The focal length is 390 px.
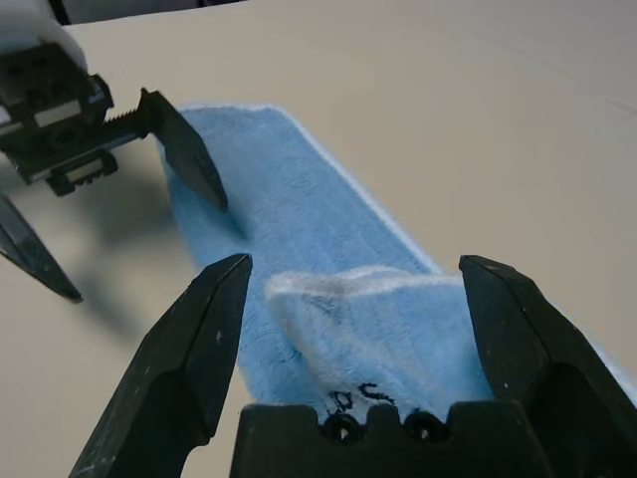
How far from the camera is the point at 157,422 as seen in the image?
7.2 cm

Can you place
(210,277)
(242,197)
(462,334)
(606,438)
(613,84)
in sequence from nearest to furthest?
(606,438) → (210,277) → (462,334) → (242,197) → (613,84)

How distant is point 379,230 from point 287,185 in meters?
0.069

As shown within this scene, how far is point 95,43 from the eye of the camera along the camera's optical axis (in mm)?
437

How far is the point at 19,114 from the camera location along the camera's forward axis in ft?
0.551

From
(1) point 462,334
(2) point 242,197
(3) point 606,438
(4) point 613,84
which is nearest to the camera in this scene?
(3) point 606,438

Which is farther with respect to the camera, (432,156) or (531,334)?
(432,156)

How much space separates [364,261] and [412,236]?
1.57 inches

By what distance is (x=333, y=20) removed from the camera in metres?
0.505

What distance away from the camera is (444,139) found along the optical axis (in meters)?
0.314

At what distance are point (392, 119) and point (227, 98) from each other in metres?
0.148

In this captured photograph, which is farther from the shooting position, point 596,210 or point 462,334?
point 596,210

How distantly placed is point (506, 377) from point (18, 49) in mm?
227

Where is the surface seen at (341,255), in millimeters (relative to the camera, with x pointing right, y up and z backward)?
(16, -10, -217)

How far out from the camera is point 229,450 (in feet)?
0.506

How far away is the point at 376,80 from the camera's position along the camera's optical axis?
0.387m

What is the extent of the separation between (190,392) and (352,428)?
1.38 inches

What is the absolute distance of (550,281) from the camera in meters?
0.216

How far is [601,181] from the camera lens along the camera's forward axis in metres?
0.280

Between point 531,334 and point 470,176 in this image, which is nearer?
point 531,334

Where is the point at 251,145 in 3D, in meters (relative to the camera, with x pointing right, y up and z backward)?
(-0.045, 0.068, -0.293)

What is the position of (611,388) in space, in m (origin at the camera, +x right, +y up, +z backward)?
(0.054, -0.027, -0.070)

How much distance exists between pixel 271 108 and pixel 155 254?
0.174 metres
